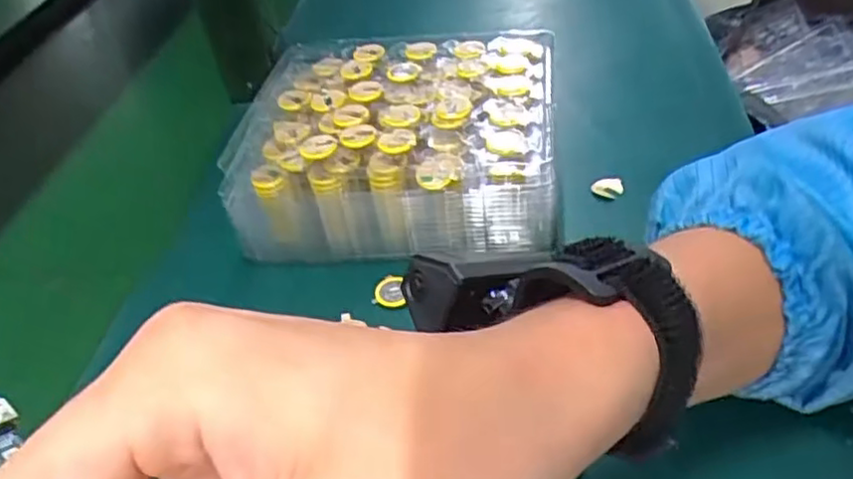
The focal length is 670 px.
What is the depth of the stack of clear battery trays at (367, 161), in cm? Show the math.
Edges: (218, 163), (554, 148)
Actual size ≈ 19.3 cm
Apparent size = sqrt((554 - 218)^2 + (163 - 148)^2) = 336 px
Distance = focal length * actual size / apparent size = 670 * 19.3 / 336 = 38.5 cm
